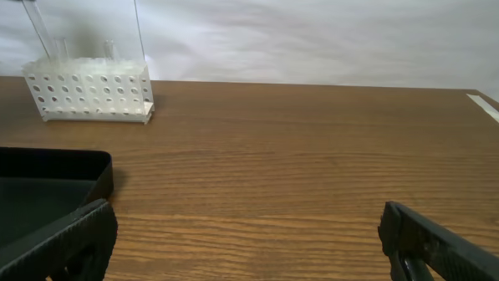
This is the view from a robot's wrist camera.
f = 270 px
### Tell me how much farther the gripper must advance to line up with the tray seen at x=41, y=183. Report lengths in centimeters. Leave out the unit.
18.9

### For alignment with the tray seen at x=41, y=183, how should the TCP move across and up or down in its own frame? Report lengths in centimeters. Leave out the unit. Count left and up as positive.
(25.9, -14.1)

